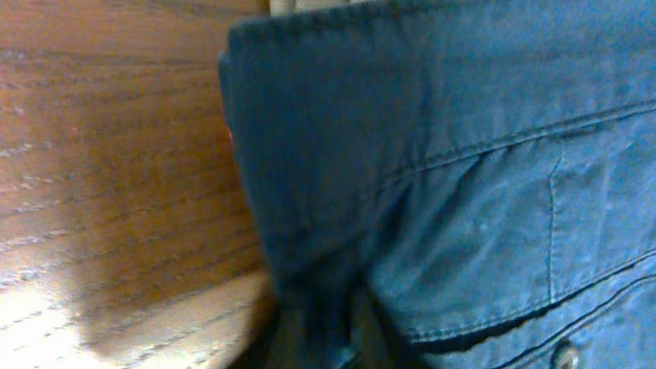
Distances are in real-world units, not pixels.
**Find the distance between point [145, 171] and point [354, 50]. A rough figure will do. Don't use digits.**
seventy-four millimetres

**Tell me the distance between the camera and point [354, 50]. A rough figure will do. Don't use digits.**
one hundred ten millimetres

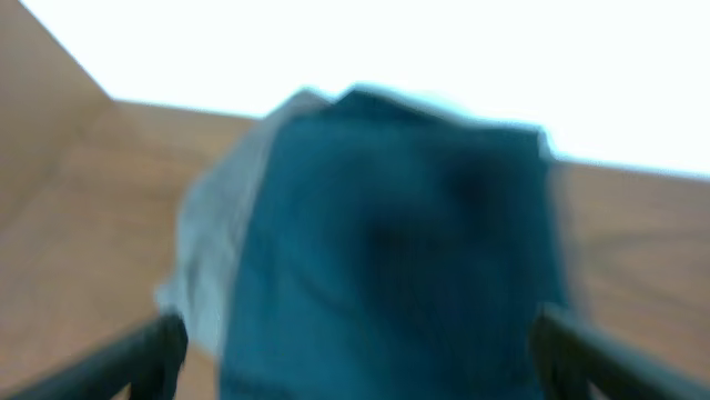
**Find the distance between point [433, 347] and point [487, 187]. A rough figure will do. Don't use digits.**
one hundred fifty-five millimetres

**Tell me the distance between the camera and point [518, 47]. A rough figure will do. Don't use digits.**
two hundred sixty-nine millimetres

